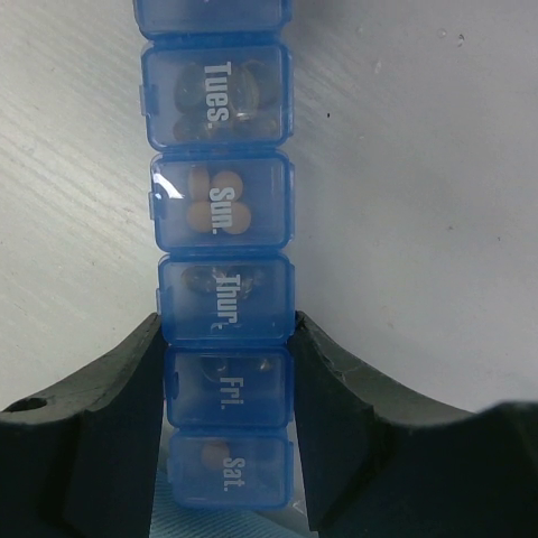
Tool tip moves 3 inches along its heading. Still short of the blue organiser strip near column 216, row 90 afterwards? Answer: Nope.
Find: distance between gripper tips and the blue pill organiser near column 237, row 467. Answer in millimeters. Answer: 47 millimeters.
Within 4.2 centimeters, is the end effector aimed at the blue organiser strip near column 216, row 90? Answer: Nope.
